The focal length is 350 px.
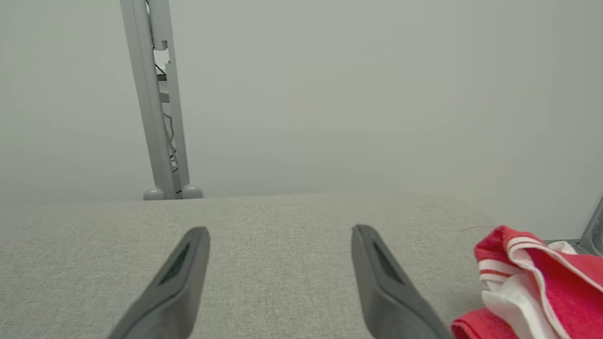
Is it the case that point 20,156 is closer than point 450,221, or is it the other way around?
point 450,221

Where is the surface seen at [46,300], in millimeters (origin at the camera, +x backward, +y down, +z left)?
(-228, 92, 180)

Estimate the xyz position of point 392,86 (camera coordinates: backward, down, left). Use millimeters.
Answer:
(-664, -147, -160)

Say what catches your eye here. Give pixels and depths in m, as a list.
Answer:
- grey post (149, 62): 0.583 m
- garment (598, 335): 0.176 m

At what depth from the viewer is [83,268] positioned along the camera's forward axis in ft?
0.863

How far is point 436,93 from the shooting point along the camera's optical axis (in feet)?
2.232

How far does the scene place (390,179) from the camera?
2.445ft

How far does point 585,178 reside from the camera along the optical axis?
81.1cm

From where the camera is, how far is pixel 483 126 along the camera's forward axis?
2.368 feet

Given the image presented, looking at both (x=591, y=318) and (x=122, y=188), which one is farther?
(x=122, y=188)

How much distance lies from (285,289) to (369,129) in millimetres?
482

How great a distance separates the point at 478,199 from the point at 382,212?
1.628ft

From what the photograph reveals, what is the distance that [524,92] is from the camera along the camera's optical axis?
27.68 inches

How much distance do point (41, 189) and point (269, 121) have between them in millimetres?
442

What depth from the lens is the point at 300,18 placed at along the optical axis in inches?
23.47

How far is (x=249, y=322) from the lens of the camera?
0.228m

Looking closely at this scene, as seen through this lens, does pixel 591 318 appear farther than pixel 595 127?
No

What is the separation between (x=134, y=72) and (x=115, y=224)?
1.114ft
